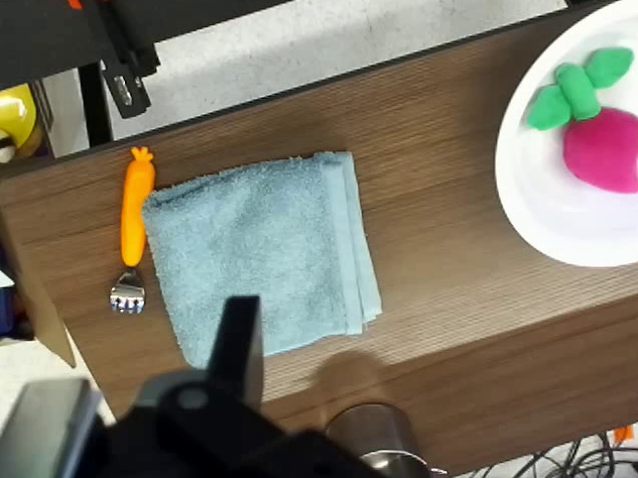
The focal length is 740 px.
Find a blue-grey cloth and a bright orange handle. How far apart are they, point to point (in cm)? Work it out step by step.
Blue-grey cloth: at (254, 229), depth ≈ 55.1 cm
Bright orange handle: at (138, 184), depth ≈ 53.6 cm
Difference in the image plane ≈ 8.8 cm
Depth difference = 55.1 − 53.6 = 1.5 cm
Total distance = √(difference in the image plane² + depth difference²) = √(8.8² + 1.5²) = 8.9 cm
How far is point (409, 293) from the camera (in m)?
0.66
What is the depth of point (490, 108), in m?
0.56
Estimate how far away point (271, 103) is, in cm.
53.3
